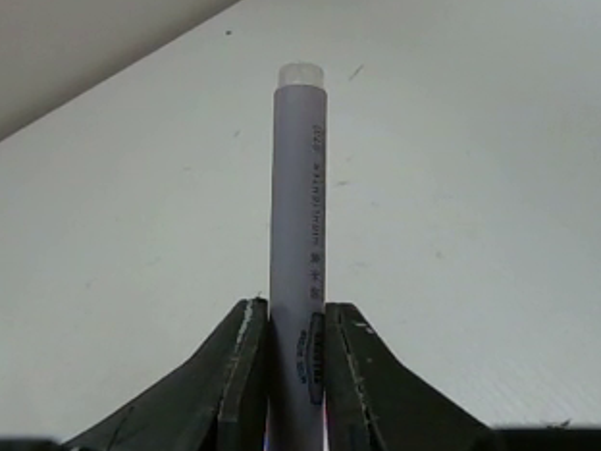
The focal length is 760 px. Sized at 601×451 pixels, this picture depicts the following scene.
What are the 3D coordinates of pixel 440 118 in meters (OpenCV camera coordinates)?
(0.081, -0.062, 0.443)

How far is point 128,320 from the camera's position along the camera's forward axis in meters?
0.415

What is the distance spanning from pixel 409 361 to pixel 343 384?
9.34 inches

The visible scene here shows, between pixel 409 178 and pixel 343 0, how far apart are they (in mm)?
230

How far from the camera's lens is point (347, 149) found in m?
0.455

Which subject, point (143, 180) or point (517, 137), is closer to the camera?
point (517, 137)

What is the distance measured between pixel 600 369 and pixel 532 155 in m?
0.134

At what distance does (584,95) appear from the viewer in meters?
0.414

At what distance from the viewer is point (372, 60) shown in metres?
0.513

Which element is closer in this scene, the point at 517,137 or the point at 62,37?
the point at 517,137

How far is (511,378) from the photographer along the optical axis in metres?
0.309

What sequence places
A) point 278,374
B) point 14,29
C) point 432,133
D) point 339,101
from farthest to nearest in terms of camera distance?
1. point 14,29
2. point 339,101
3. point 432,133
4. point 278,374

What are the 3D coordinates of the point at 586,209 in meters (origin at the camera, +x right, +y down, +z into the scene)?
(0.134, -0.008, 0.357)

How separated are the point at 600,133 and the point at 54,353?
31.3 centimetres

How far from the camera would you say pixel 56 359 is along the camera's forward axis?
412mm

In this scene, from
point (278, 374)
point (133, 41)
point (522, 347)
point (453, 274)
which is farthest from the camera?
point (133, 41)

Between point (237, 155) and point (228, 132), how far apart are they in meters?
0.030

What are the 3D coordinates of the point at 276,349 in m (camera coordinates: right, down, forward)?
(-0.004, 0.022, 0.138)

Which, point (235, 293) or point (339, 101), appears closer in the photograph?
point (235, 293)

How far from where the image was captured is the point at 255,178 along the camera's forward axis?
46.7 centimetres

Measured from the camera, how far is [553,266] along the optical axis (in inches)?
13.43

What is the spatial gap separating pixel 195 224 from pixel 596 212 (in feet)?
0.734

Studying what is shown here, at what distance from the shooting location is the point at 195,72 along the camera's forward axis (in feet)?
1.942
